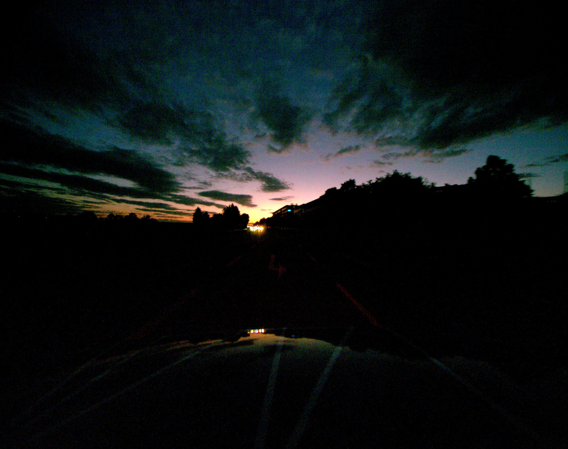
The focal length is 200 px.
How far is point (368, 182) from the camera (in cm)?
4110

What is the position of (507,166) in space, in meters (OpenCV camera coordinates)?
(32.58, -8.82, 29.27)

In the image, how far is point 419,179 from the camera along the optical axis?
27066 millimetres

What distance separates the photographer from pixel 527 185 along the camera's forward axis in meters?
29.1

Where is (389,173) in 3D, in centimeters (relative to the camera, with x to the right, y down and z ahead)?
(1705, -867, 3266)

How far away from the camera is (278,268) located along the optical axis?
778cm

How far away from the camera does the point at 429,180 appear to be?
84.3ft

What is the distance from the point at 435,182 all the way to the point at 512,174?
54.3 feet

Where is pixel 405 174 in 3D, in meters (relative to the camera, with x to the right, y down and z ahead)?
(17.72, -7.67, 29.30)

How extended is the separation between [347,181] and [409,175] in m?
17.8

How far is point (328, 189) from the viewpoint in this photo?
56144 millimetres

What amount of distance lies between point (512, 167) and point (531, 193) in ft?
20.1

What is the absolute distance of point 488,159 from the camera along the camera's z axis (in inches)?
1244

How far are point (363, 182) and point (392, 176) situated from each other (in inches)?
410

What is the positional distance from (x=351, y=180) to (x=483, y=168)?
2302 centimetres

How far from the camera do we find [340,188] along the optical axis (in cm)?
4946

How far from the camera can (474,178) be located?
32311 millimetres
